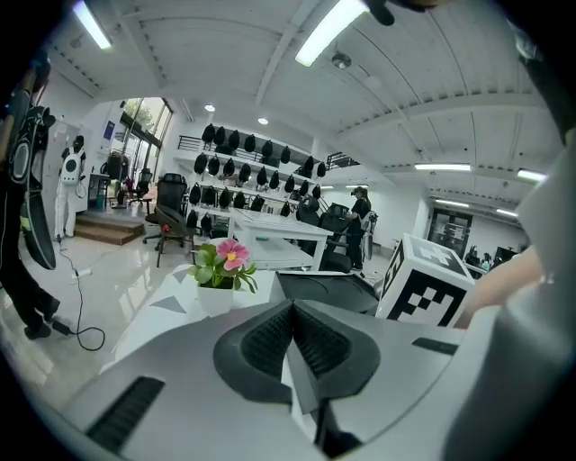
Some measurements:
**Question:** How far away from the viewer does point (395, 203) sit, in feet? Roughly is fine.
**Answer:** 13ft.

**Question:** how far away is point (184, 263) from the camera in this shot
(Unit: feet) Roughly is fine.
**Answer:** 4ft.

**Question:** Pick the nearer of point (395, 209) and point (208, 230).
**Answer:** Point (208, 230).

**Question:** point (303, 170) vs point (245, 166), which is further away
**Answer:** Point (303, 170).

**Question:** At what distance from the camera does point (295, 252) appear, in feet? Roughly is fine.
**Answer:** 3ft.

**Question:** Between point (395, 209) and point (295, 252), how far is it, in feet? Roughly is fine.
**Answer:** 15ft.

